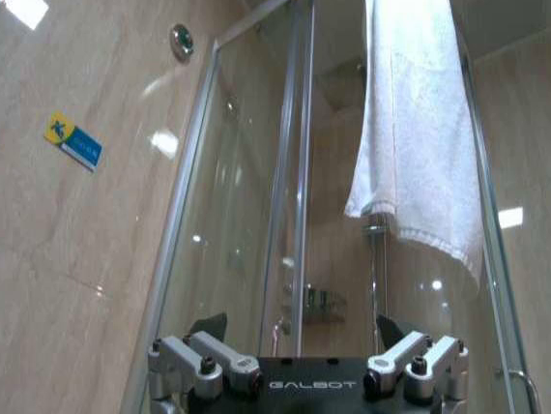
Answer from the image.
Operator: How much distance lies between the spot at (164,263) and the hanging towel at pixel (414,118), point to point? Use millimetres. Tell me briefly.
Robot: Somewhere around 720mm.
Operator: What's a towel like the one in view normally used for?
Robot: It's used for drying the body or hands after washing.
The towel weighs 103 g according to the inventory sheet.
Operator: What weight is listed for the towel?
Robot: 103 g
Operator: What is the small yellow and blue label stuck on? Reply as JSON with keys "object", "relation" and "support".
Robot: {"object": "yellow and blue label", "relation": "on", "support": "beige wall"}
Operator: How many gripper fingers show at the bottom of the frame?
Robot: Two fingers
